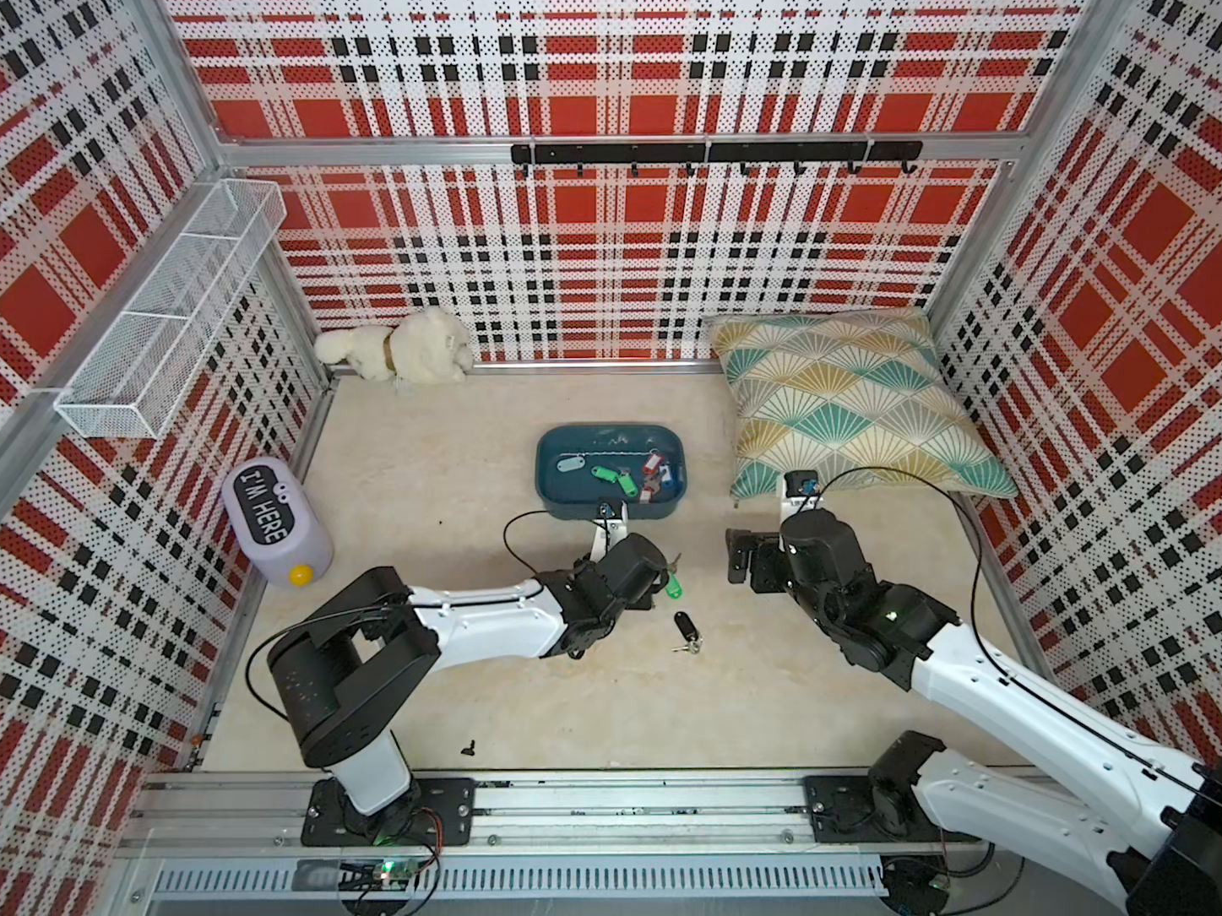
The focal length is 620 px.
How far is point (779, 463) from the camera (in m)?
0.944
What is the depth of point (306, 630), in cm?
48.2
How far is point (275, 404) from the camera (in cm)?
111.0
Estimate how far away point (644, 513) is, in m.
1.034
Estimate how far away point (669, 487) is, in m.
1.043
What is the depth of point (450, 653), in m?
0.494
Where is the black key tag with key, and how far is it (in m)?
(686, 626), 0.902 m
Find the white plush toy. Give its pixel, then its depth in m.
(427, 348), 1.129 m
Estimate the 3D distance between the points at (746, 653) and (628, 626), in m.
0.169
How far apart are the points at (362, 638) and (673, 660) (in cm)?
49.9
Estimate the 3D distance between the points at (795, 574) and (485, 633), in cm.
31.8
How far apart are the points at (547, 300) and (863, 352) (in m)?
0.569
